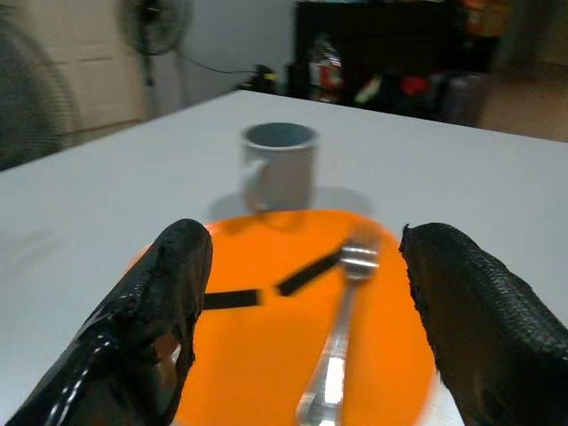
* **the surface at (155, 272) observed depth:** 3 inches.
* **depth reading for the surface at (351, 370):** 8 inches.
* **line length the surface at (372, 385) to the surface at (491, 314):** 6 inches.
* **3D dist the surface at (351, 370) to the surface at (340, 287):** 3 inches.
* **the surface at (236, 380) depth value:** 8 inches.
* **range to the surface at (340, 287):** 11 inches.
